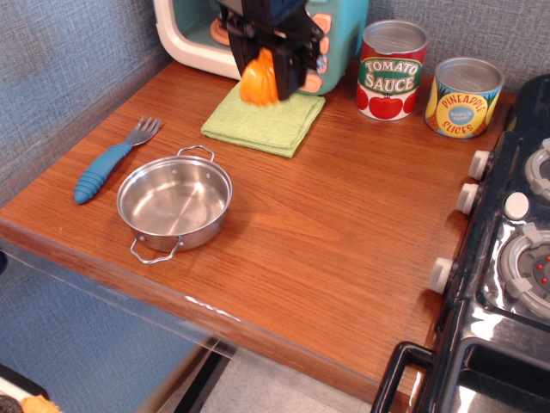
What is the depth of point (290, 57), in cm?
37.4
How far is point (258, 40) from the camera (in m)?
0.40
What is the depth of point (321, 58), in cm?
37.3
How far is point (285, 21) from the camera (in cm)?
37.0
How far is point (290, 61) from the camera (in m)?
0.38
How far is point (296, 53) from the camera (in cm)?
37.8
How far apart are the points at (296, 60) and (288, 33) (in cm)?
2.5
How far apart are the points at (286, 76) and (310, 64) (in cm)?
2.2
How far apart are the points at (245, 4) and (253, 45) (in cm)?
4.7
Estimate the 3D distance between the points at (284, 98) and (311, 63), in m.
0.05
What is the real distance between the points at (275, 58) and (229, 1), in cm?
5.8
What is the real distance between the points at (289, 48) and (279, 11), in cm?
2.6
